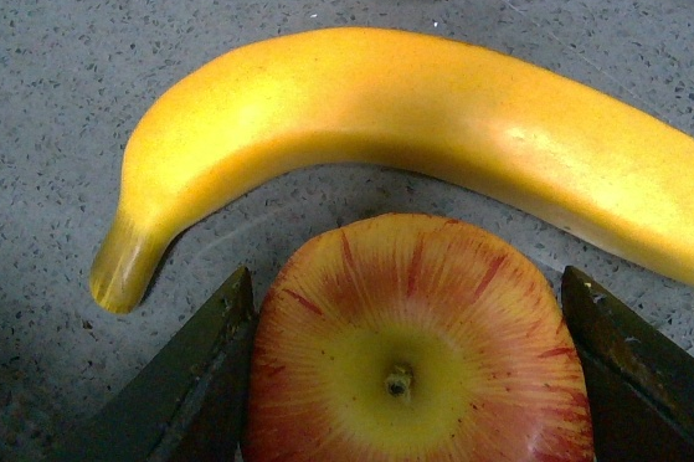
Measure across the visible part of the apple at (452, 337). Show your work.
Real span ≈ 5.2 cm
Endpoints: (255, 337), (570, 337)
Span in pixels = 570 - 255 = 315 px
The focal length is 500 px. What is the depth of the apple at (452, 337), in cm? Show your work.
Depth = focal length · real span / span in pixels = 500 · 5.2 / 315 = 8.3 cm
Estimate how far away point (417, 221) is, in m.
0.086
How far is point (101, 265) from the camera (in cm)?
14.3
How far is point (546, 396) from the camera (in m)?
0.074
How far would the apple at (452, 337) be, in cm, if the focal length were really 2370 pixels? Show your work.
Depth = focal length · real span / span in pixels = 2370 · 5.2 / 315 = 39.1 cm
